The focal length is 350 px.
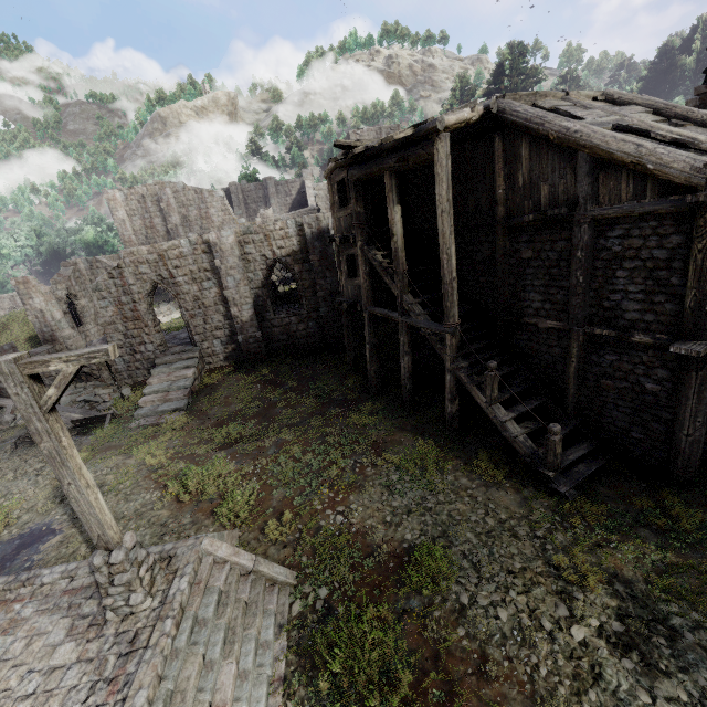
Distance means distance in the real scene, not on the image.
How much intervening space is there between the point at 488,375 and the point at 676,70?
211ft

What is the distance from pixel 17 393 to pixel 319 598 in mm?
6656

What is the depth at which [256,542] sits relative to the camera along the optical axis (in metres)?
9.15

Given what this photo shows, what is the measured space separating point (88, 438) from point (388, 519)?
1480 cm

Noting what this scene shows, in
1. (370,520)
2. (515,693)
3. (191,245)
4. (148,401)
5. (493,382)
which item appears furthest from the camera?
(191,245)

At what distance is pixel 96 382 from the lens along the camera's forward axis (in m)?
20.4

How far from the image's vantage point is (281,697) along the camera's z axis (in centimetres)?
601

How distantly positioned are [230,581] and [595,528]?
8.02 m

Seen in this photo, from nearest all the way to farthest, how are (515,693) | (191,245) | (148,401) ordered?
(515,693), (148,401), (191,245)

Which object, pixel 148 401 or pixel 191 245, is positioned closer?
pixel 148 401

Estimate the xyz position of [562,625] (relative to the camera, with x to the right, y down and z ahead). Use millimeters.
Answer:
(3724, 4845, 6289)

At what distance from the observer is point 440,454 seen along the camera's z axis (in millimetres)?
11047

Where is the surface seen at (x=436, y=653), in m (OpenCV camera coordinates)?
(1.48, 5.32, 6.27)

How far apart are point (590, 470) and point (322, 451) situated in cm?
792

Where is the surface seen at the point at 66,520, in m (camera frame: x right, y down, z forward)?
(-9.03, 5.27, 11.14)

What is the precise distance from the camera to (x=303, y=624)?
7.02 meters

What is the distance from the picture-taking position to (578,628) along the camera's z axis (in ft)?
20.5

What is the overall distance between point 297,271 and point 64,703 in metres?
17.6

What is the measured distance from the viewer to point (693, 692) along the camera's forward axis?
5266mm

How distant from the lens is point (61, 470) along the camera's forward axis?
215 inches

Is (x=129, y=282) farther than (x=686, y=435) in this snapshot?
Yes

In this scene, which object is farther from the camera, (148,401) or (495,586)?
(148,401)

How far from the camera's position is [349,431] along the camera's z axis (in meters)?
13.3
